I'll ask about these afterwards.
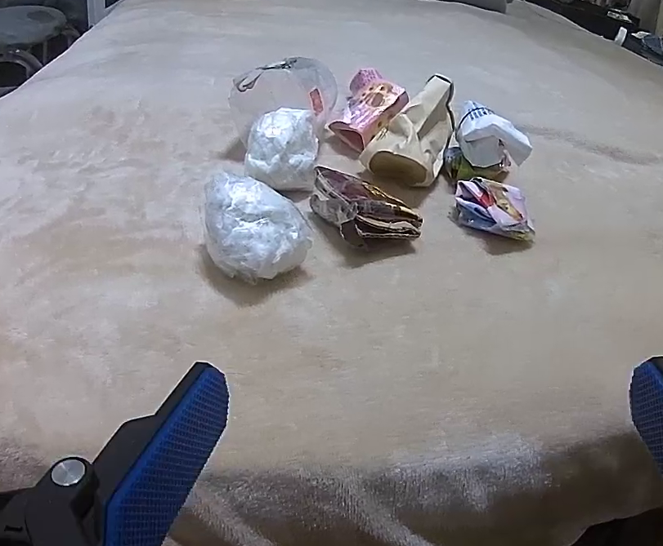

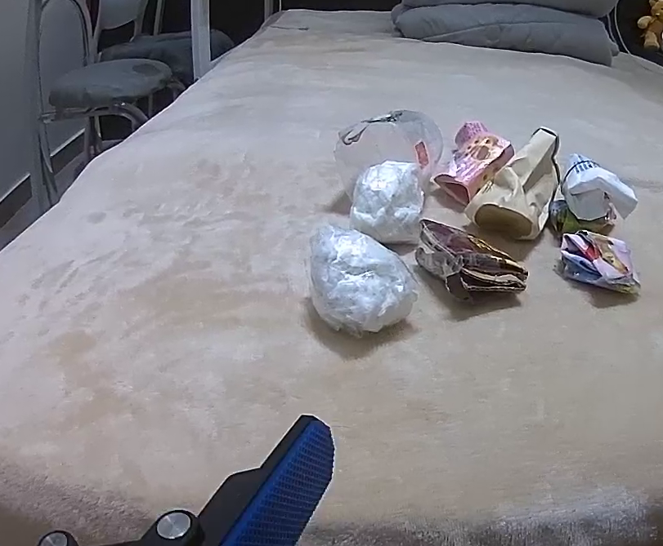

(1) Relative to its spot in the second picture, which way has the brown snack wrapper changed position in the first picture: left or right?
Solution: Left.
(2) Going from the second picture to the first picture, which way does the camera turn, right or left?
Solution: Right.
